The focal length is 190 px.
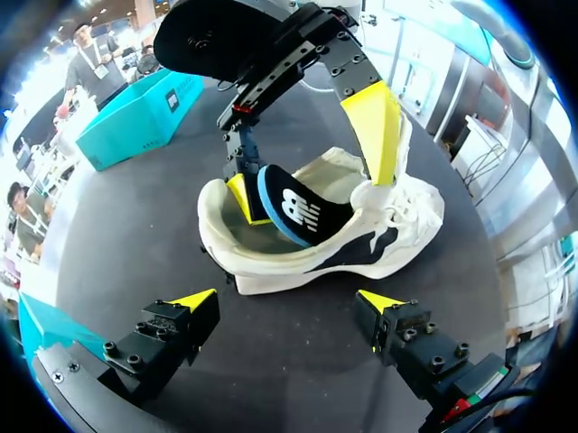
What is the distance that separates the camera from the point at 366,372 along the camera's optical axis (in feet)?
0.484

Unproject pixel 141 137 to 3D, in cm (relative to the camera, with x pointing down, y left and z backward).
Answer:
(-18.9, 33.1, -30.8)

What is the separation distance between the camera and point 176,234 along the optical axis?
237 mm

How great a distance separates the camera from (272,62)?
93 millimetres

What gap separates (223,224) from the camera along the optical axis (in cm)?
12.0

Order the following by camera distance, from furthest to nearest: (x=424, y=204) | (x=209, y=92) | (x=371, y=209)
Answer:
1. (x=209, y=92)
2. (x=424, y=204)
3. (x=371, y=209)

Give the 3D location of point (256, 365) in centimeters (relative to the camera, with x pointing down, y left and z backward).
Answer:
(15.3, 3.2, -15.8)

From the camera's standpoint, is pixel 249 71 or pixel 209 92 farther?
pixel 209 92

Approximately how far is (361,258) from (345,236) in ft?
0.169

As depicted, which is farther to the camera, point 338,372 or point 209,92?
point 209,92

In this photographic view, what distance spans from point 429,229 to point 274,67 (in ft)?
0.648

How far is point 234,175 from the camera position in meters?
0.126

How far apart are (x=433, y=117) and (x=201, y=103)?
2.112 m

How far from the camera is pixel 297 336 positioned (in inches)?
6.89

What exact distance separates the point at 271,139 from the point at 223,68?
237 millimetres

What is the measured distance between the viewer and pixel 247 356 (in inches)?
6.42

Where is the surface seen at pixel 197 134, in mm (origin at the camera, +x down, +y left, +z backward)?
(-189, 198, -356)

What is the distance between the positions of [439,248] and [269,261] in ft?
0.824

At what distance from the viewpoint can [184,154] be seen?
324 millimetres

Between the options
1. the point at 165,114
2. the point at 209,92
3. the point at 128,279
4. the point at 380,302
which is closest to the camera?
the point at 380,302

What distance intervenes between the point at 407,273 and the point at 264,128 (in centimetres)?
35.5

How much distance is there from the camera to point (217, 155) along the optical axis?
31.5 centimetres
